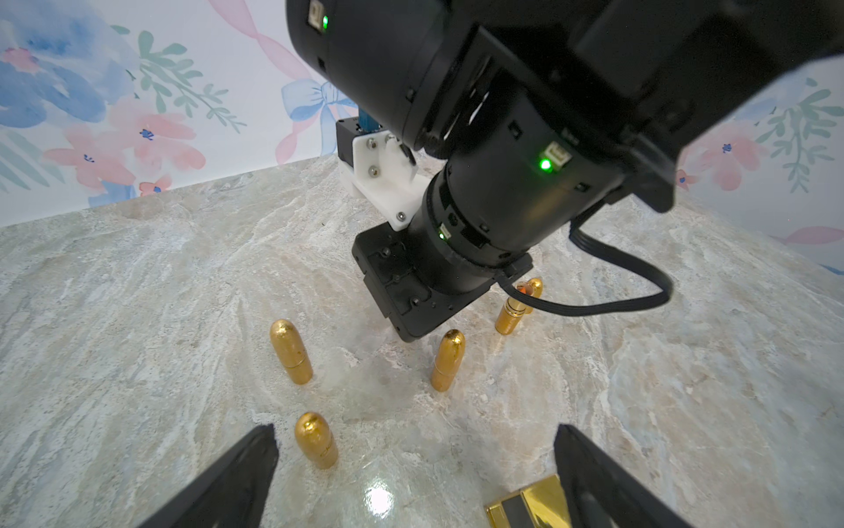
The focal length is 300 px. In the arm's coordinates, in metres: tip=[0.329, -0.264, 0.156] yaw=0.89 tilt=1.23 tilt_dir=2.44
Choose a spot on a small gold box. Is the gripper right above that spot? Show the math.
Small gold box: at (534, 507)
Going straight down, the gripper lands at: (402, 506)
Error right in the picture ≈ 0.063 m
Error up in the picture ≈ -0.008 m
Picture right, in the arm's axes = (cos(yaw), sin(yaw)) = (cos(0.89), sin(0.89)) = (0.629, 0.777)
Picture up, in the arm's axes = (-sin(yaw), cos(yaw)) = (-0.777, 0.629)
Move = error right × picture right + error up × picture up = 0.063 × (0.629, 0.777) + (-0.008) × (-0.777, 0.629) = (0.046, 0.044) m
Target = tip + move = (0.329, -0.264) + (0.046, 0.044) = (0.375, -0.220) m
Length of the move = √(0.046² + 0.044²) = 0.064 m
Lined up (within 0.02 m)? 0.064 ≥ 0.02, so no
